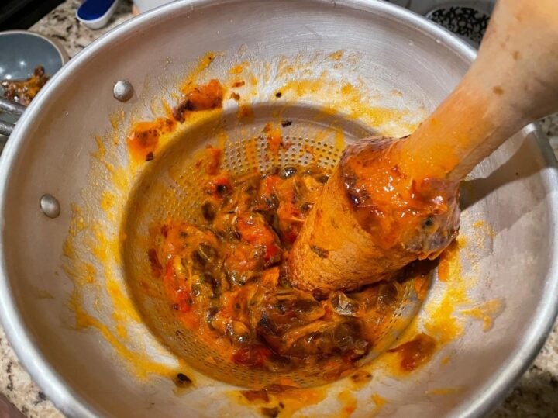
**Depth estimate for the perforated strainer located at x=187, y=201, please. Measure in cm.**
about 37.3cm

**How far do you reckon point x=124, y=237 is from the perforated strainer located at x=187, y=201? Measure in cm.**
about 4.3cm

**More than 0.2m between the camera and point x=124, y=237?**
yes

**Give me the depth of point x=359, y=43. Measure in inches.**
about 14.0in

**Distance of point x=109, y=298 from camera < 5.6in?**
no

